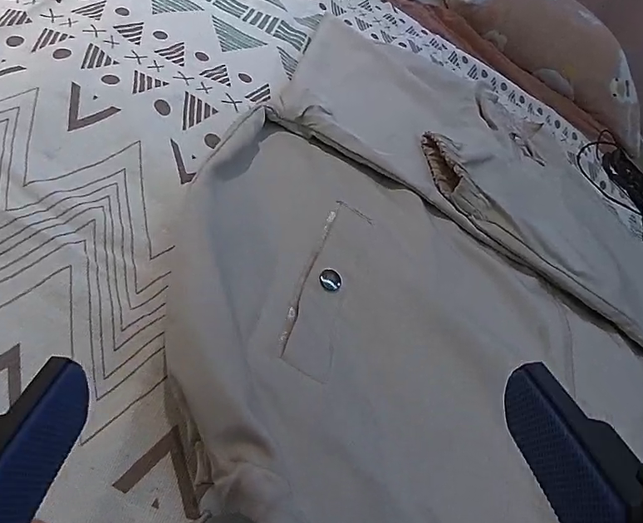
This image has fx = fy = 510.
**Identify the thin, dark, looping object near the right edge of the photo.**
It looks like a black cable or cord.

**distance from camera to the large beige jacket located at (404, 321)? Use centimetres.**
32.3

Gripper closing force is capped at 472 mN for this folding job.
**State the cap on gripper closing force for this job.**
472 mN

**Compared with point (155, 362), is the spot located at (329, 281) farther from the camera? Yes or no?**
Yes

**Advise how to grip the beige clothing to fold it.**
Pinch the fabric gently at an outer edge, lift it slowly, and avoid catching the patterned cover underneath.

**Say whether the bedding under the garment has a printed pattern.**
Yes, it does.

